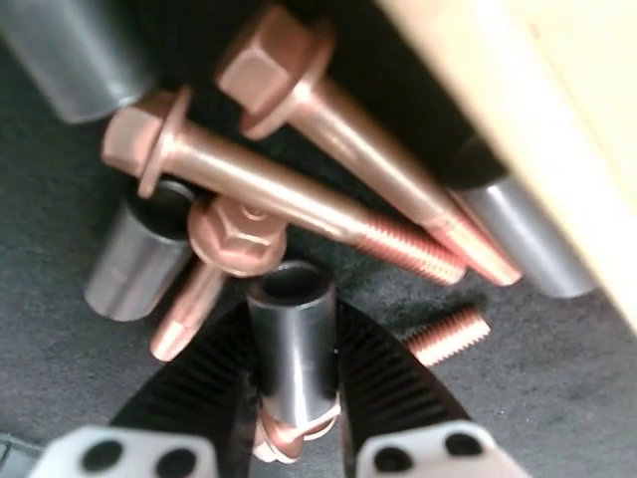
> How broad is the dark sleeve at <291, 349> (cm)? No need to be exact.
roughly 2 cm
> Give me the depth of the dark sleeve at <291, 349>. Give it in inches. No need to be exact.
roughly 4 in
